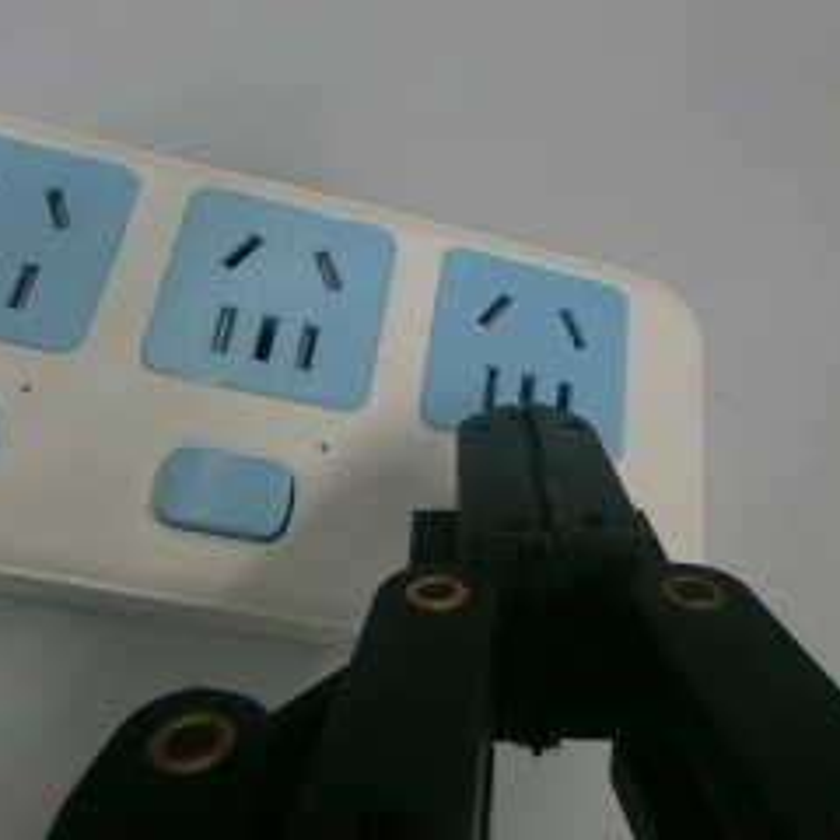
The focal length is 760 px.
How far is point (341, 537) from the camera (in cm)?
10.9
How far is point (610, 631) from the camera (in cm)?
7.9
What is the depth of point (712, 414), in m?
0.167
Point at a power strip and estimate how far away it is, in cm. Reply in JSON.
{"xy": [99, 369], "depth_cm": 10.9}
